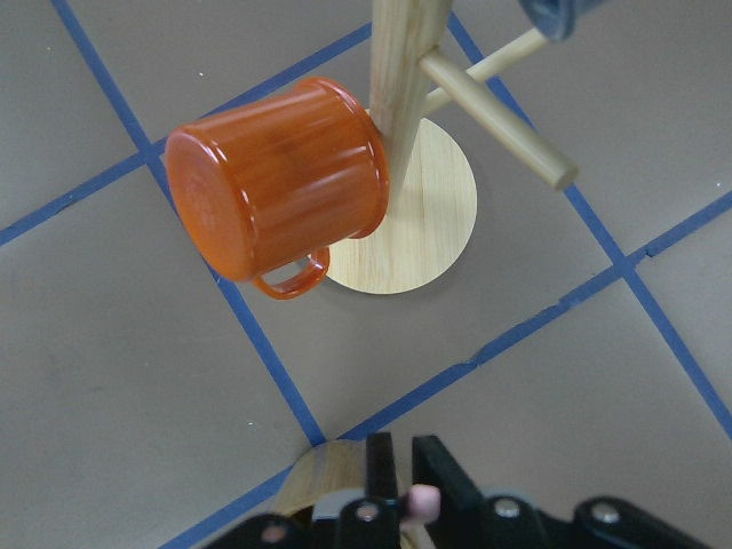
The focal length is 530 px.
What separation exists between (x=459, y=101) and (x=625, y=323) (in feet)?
0.891

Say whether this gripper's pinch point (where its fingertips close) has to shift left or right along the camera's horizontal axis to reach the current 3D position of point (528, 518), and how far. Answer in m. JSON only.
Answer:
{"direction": "right", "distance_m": 0.021}

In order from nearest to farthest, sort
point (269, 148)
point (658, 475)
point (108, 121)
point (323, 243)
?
1. point (269, 148)
2. point (323, 243)
3. point (658, 475)
4. point (108, 121)

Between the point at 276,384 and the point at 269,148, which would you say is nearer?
the point at 269,148

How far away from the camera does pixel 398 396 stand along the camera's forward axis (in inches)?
13.96

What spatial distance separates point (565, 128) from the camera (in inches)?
14.91

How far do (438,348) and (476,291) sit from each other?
47 millimetres

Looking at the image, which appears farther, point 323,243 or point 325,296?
point 325,296

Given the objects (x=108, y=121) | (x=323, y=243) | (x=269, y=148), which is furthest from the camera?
(x=108, y=121)

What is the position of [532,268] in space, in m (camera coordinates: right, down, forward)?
(0.113, -0.004, 0.366)

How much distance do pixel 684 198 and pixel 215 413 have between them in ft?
1.165

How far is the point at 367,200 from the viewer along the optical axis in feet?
0.738

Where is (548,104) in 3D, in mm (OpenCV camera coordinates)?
(129, -122, 381)

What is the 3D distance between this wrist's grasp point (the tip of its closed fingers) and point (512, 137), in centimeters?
9.9

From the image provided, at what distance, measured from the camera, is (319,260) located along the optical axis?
0.864 ft

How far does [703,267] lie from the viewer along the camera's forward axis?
0.367m

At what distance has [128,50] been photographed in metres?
0.384

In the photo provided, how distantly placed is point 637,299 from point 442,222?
144 mm

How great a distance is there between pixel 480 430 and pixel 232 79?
0.983 ft

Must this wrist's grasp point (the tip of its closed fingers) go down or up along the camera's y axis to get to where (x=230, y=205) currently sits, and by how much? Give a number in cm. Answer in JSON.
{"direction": "up", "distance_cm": 8.3}

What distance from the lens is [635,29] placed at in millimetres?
389

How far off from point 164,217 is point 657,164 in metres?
0.348

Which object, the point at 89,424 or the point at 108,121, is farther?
the point at 108,121

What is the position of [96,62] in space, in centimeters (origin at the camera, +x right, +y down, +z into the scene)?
(-19.6, -15.3, 38.3)

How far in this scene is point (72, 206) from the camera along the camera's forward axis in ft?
1.213

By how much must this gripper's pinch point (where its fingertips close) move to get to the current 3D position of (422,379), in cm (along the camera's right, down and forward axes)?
(2.5, 1.2, 19.6)

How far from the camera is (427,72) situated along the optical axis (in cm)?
15.9
